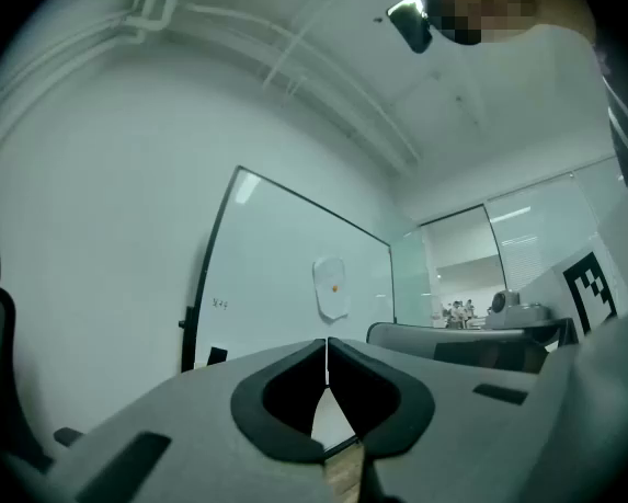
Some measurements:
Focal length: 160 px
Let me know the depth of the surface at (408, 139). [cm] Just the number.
203.0

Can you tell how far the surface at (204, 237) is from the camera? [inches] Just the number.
30.3

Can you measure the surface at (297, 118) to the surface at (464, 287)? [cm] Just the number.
317.8

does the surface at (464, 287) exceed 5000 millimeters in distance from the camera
no

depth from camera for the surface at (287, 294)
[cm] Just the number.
64.7

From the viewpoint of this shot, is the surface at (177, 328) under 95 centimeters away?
yes

